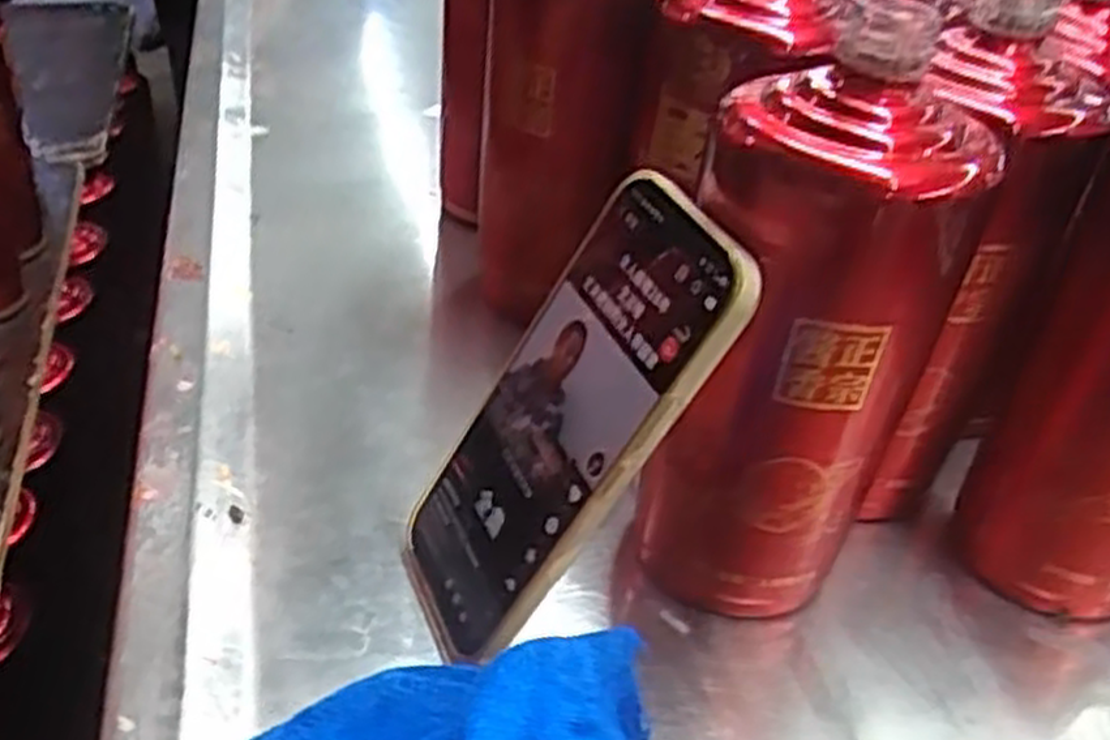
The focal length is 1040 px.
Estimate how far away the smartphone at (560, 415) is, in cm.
33.7
